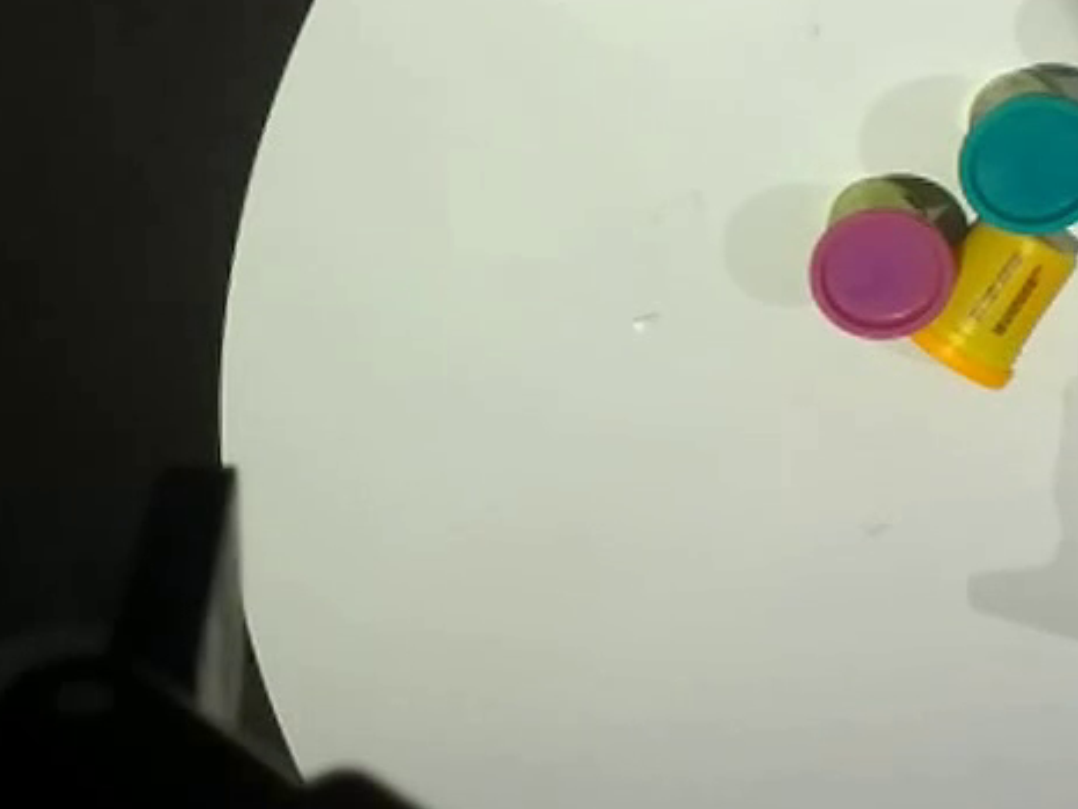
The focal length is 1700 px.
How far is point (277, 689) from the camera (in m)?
0.85
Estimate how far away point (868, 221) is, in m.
0.62
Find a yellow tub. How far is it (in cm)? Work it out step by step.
Pixel: (1004, 288)
Edge pixels: (955, 374), (1029, 235)
Size in the image = √((1029 − 955)² + (374 − 235)²) = 157 px
Real size ≈ 5.8 cm
Distance from the camera = focal length × real size ÷ size in the image = 1700 × 5.8 ÷ 157 = 62.8 cm
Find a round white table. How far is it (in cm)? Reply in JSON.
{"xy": [606, 610], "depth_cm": 77.8}
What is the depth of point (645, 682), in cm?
79.0
